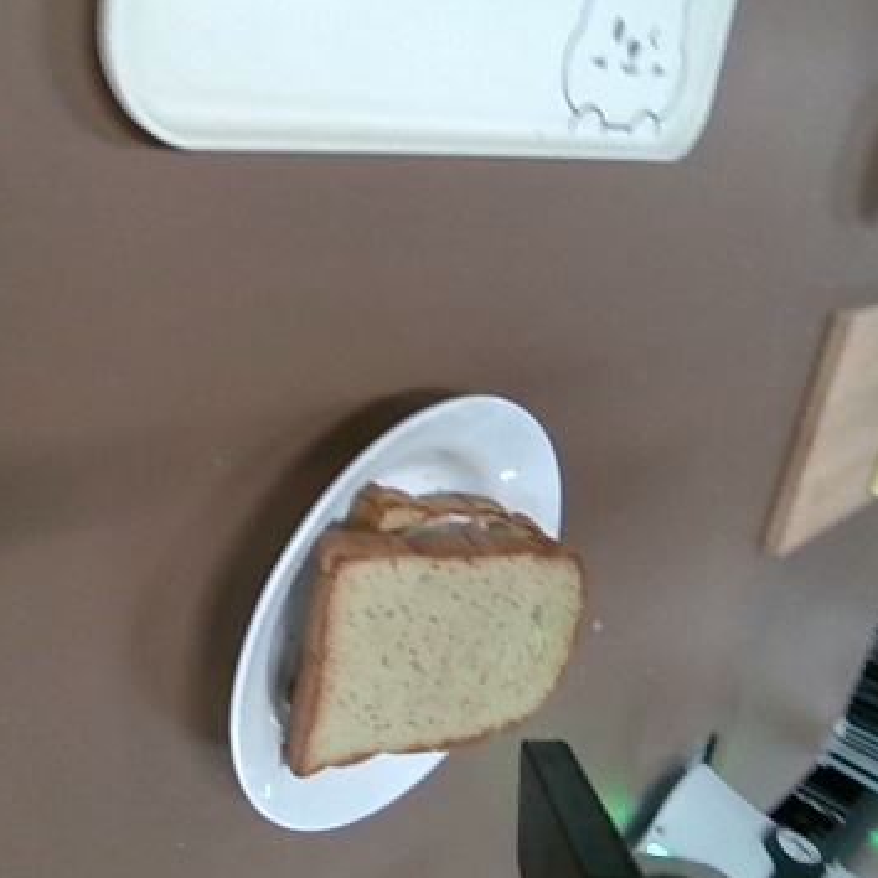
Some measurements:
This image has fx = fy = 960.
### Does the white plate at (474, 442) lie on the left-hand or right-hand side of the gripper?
Right

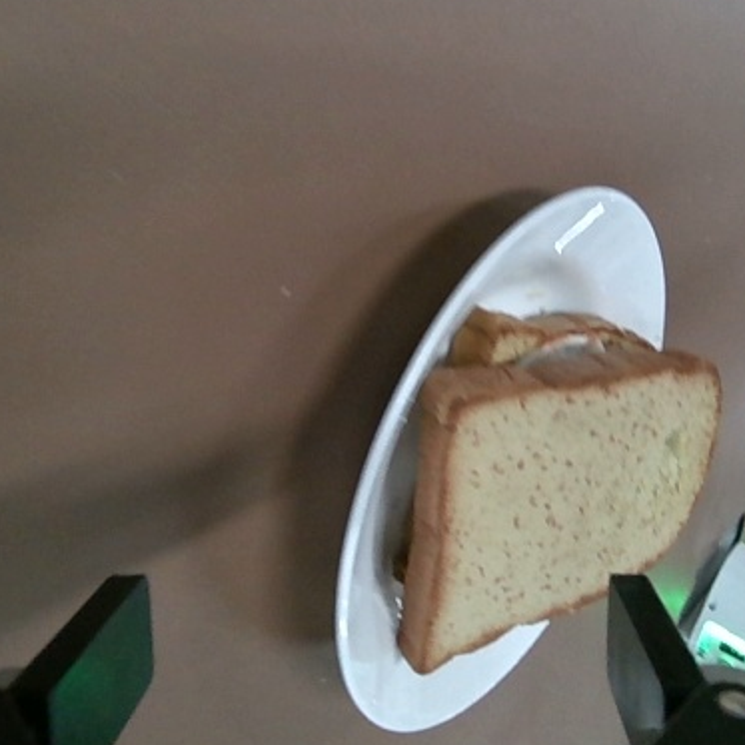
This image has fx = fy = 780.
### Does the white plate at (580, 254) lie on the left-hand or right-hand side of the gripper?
Right

